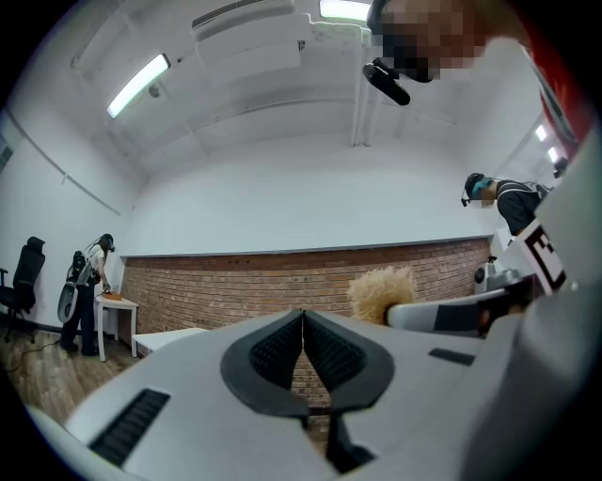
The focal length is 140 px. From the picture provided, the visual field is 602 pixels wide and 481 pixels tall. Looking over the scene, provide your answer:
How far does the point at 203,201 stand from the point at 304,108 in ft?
5.54

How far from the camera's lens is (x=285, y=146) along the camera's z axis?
167.5cm

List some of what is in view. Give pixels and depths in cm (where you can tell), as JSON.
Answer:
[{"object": "scrubber", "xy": [379, 292], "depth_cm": 10.4}, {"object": "person", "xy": [89, 283]}]

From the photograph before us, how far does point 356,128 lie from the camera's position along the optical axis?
4.525 feet

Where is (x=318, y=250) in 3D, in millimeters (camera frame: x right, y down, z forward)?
(146, 83, 1161)

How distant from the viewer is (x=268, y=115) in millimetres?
1456

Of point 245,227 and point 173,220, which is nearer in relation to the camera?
point 245,227

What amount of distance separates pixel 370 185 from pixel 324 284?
108.0 cm

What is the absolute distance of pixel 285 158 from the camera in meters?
1.57

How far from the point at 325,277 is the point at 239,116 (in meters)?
2.21

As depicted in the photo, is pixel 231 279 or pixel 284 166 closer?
pixel 231 279

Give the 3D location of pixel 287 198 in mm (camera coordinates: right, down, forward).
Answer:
(-129, -402, 1327)

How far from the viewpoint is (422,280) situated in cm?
105.0

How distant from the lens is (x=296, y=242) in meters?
1.15

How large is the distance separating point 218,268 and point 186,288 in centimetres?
46.2

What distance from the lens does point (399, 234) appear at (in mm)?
1106

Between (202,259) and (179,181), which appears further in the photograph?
(179,181)

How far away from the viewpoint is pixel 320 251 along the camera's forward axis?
4.075ft
